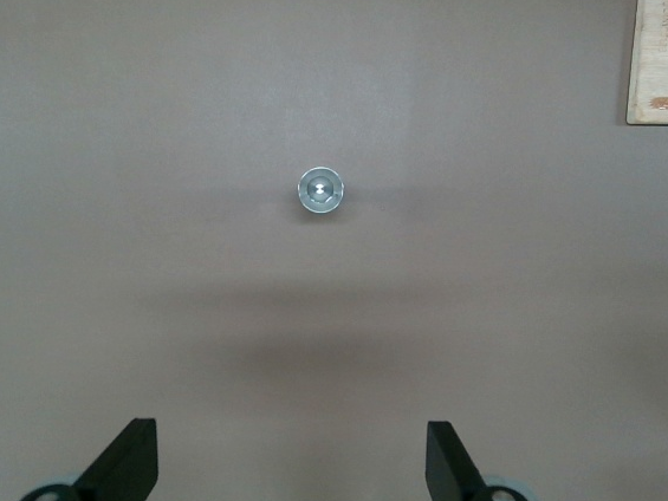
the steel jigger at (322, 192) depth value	58 cm
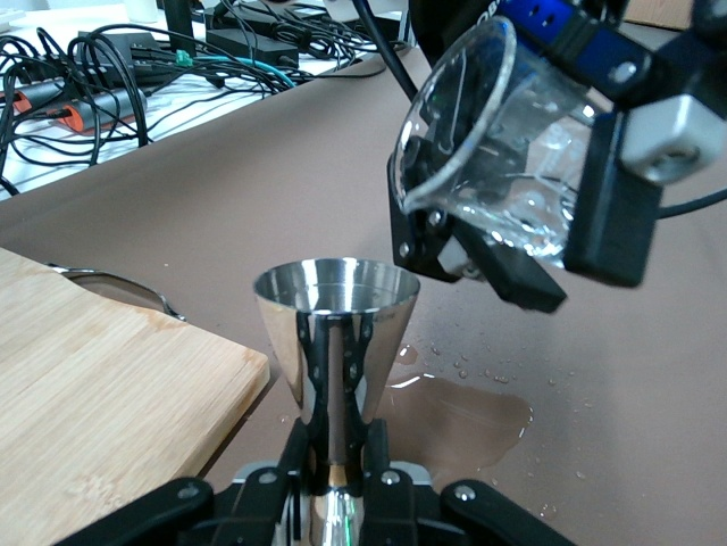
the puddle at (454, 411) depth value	25 cm
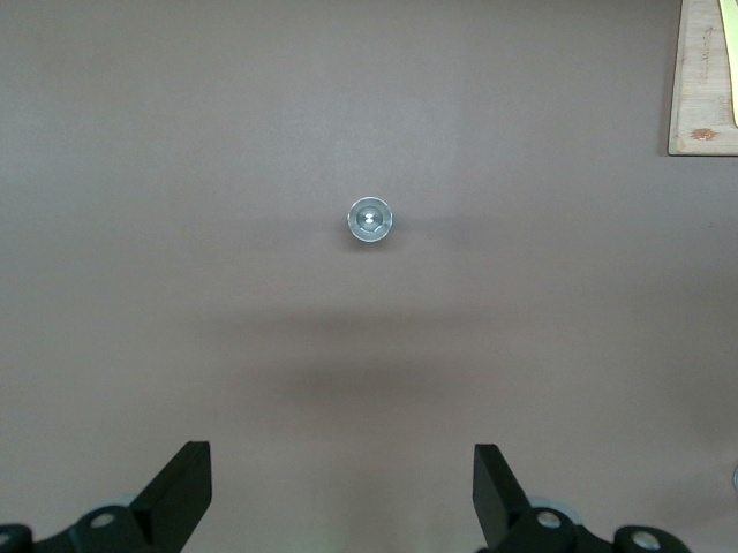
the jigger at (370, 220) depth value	58 cm
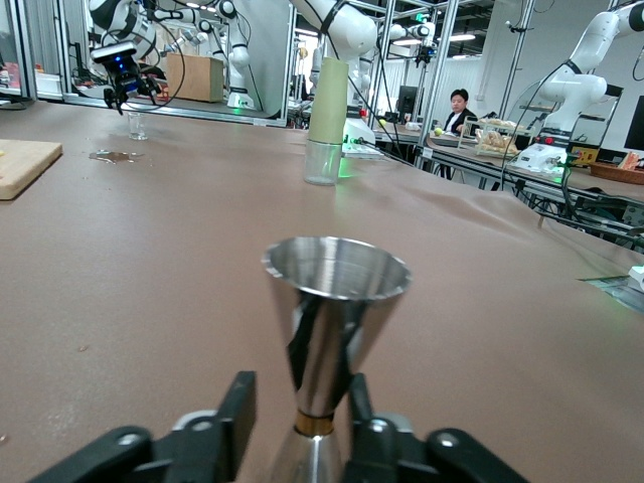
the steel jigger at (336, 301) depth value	10 cm
